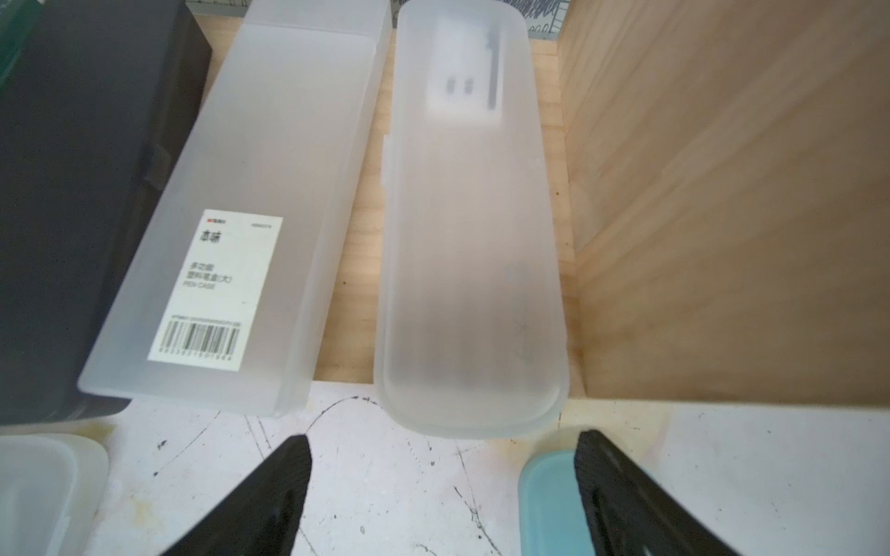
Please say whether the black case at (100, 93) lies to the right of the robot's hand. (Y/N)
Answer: N
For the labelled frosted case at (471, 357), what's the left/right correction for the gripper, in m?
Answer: 0.010 meters right
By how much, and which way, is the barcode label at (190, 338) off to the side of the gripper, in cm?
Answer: 8.9 centimeters left
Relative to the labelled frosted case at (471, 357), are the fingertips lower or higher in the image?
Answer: lower
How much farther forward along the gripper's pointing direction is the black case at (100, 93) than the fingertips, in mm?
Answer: 98 millimeters
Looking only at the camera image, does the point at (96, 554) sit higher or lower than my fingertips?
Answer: lower
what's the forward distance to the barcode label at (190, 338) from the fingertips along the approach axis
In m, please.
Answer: 0.025 meters
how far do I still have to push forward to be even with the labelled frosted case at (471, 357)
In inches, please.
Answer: 1.1 inches
